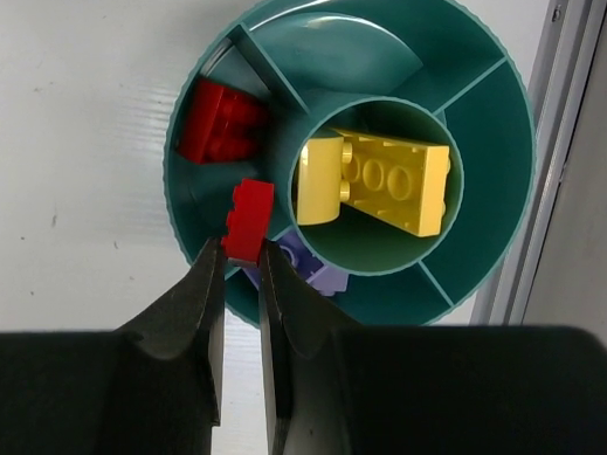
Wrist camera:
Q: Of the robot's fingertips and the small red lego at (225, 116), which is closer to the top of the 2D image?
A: the small red lego at (225, 116)
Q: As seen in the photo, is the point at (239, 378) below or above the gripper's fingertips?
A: below
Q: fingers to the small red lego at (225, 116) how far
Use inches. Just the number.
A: 2.3
